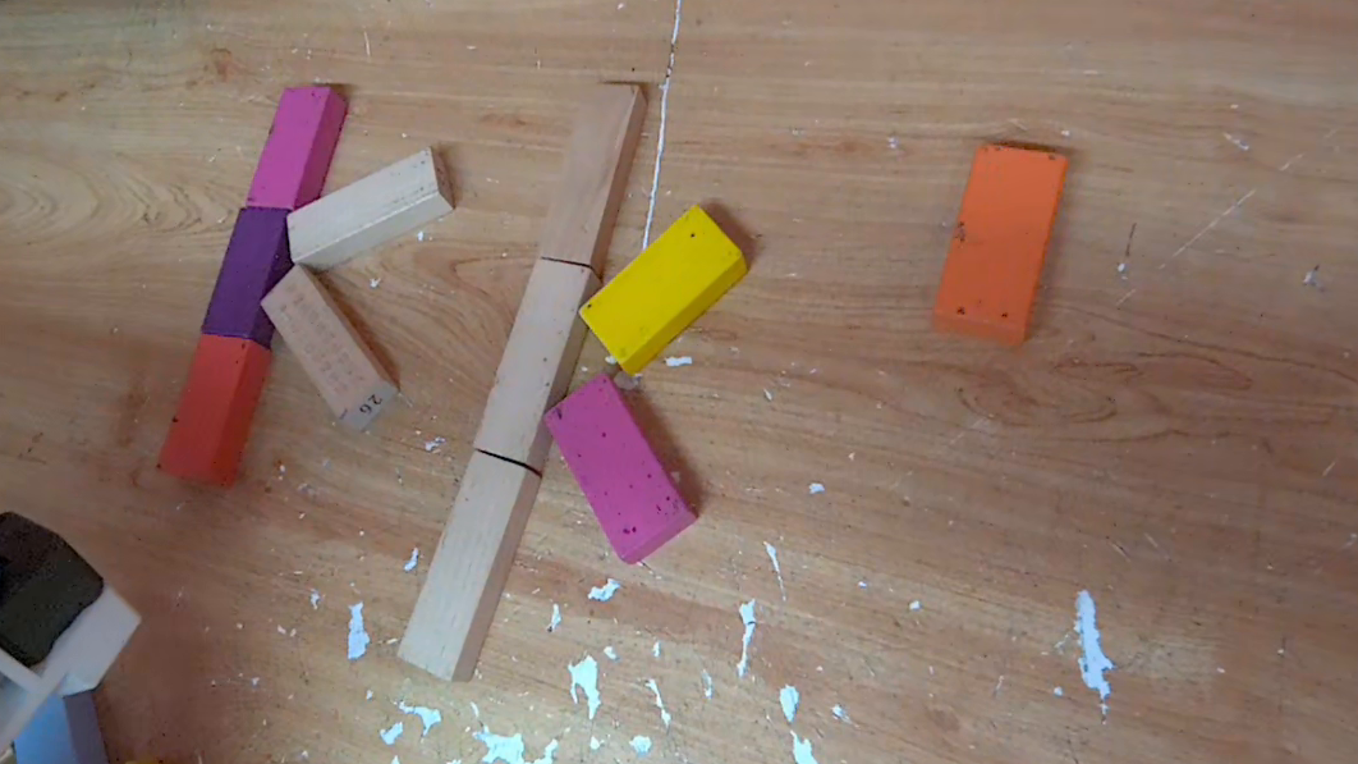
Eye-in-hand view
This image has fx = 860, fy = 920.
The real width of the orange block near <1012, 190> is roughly 3 centimeters.
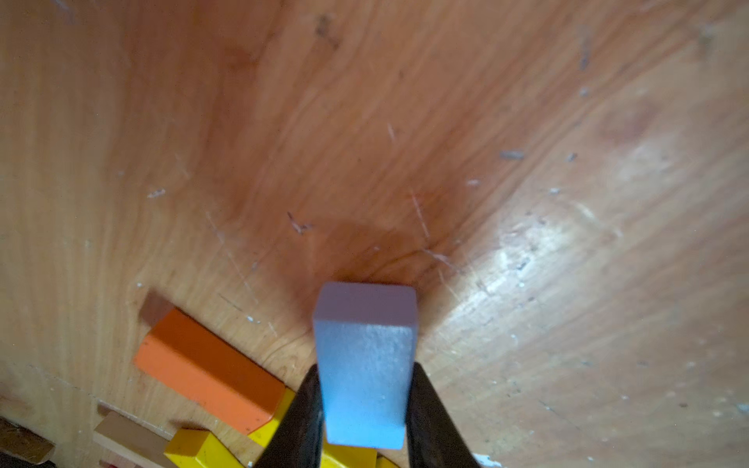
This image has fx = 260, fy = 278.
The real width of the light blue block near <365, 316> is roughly 3 centimeters.
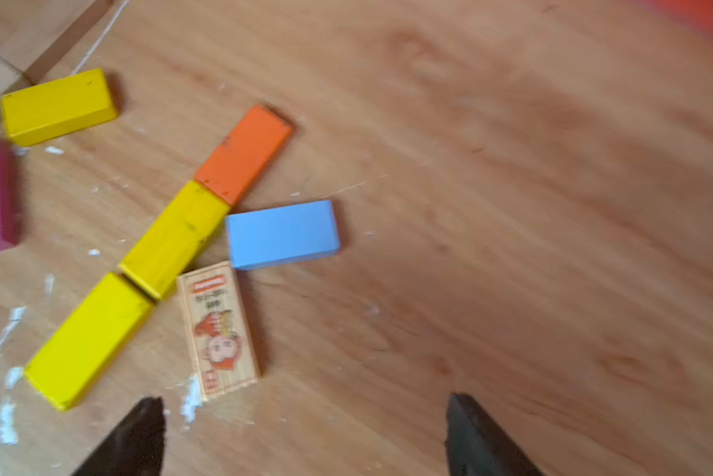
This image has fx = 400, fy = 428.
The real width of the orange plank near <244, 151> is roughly 3 centimeters.
